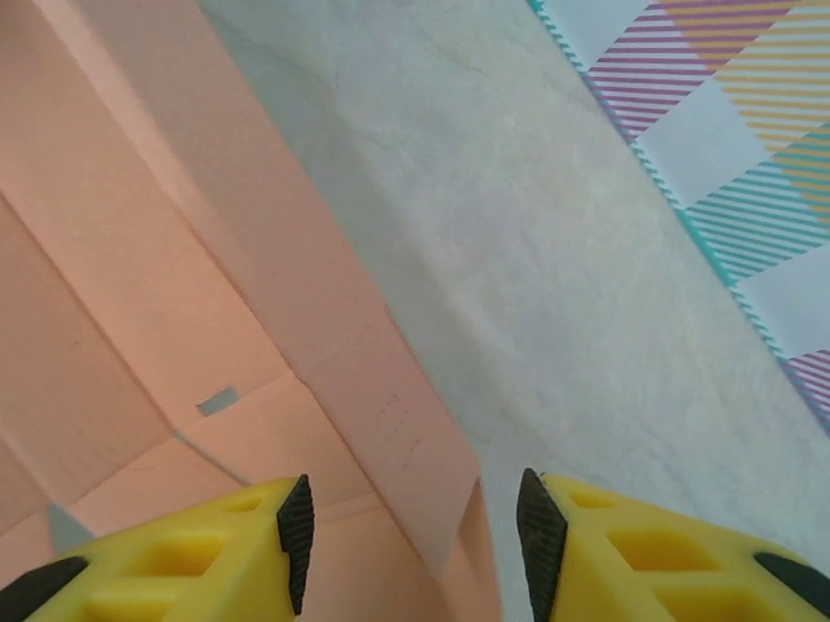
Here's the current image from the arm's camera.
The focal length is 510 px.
Is the salmon paper box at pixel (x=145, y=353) less than 46 mm from where the fingers end? No
